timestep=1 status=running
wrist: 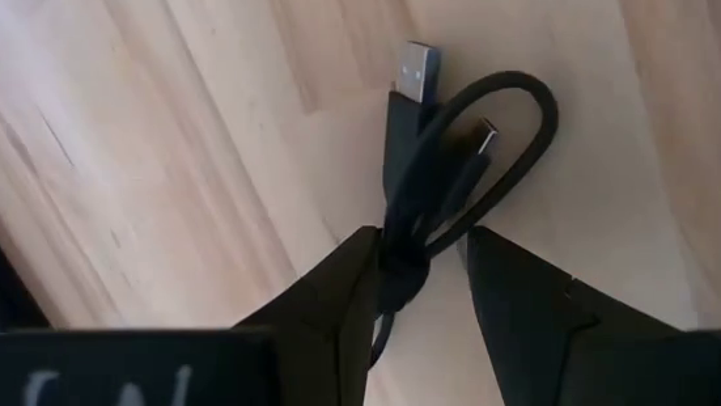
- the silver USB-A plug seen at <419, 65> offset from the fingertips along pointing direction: 0.6 centimeters
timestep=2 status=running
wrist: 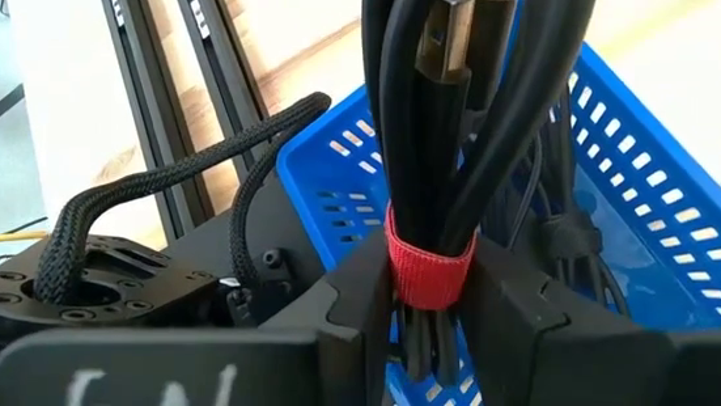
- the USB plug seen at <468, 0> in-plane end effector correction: 0.4 centimeters right / 5.8 centimeters up
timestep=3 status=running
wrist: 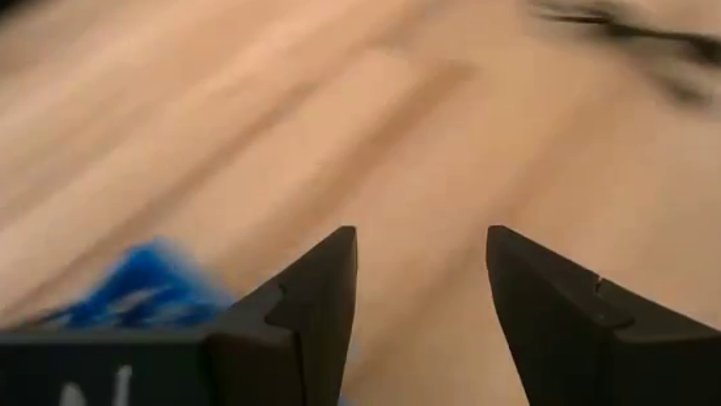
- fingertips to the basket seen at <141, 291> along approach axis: 5.3 centimeters
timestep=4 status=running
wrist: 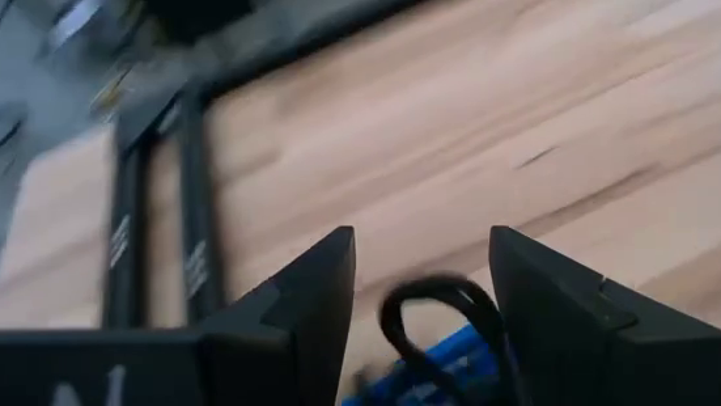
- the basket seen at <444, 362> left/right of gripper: right
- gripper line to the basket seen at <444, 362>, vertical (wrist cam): 6.4 centimeters down
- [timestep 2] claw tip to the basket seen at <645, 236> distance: 10.5 centimeters
